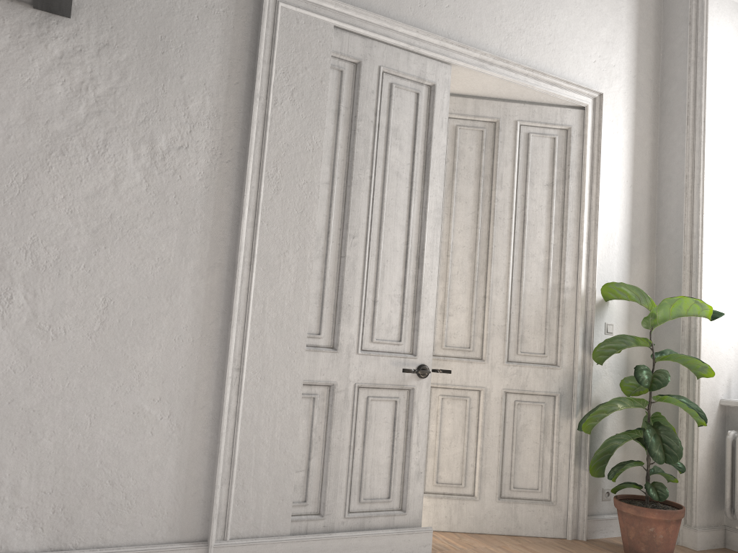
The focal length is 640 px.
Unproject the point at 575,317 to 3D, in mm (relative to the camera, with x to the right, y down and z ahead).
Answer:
(1343, 229, 4157)

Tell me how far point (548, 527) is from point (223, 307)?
2.49 metres

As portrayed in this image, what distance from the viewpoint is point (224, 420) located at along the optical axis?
303 centimetres

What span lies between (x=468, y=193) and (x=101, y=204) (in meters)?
2.30

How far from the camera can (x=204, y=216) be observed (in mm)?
3077

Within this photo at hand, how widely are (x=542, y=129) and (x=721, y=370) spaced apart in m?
1.98

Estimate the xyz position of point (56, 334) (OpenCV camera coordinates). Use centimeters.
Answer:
(-135, 23, 275)

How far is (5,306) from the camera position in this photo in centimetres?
267

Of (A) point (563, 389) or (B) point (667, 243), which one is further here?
(B) point (667, 243)

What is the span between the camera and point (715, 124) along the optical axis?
434cm

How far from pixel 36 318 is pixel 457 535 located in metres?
2.68

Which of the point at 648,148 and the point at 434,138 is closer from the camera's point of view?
the point at 434,138

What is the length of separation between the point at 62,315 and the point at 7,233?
408 mm

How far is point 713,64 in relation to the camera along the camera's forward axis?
437cm

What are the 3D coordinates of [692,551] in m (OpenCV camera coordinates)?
(2.00, 1.66, 3.94)

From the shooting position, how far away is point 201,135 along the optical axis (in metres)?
3.09

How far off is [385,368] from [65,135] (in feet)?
6.37

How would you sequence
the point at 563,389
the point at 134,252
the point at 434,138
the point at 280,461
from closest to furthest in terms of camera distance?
the point at 134,252 < the point at 280,461 < the point at 434,138 < the point at 563,389

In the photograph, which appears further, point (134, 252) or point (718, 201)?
point (718, 201)

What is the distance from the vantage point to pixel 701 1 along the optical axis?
442cm

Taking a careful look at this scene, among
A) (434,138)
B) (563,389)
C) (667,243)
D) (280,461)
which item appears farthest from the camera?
(667,243)

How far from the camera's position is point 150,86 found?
9.83 ft

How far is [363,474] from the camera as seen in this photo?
11.2 feet
